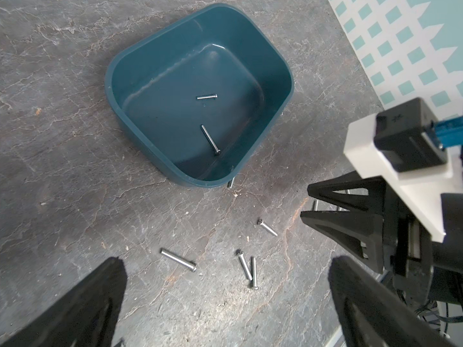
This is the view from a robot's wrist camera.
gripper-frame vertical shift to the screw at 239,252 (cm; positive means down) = 14.1
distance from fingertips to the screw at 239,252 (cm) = 18.7
